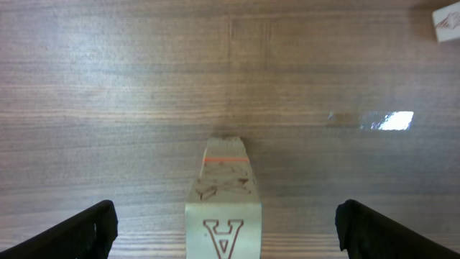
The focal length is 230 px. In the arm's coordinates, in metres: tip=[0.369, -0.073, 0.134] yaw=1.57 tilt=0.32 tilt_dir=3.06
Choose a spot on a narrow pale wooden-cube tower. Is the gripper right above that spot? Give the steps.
Narrow pale wooden-cube tower: at (224, 204)
Going straight down, the gripper lands at: (228, 212)
Error right in the picture: about -0.002 m
Error up in the picture: about 0.005 m
Picture right, in the arm's axes = (cos(yaw), sin(yaw)) = (cos(1.57), sin(1.57)) = (0.001, 1.000)
Picture up, in the arm's axes = (-sin(yaw), cos(yaw)) = (-1.000, 0.001)
Move = error right * picture right + error up * picture up = -0.002 * (0.001, 1.000) + 0.005 * (-1.000, 0.001) = (-0.005, -0.002) m
Goal = tip + move = (0.369, -0.073) + (-0.005, -0.002) = (0.364, -0.075) m
Distance to move = sqrt((-0.005)^2 + (-0.002)^2) = 0.005 m
Lined up (within 0.02 m)? 0.005 < 0.02, so yes
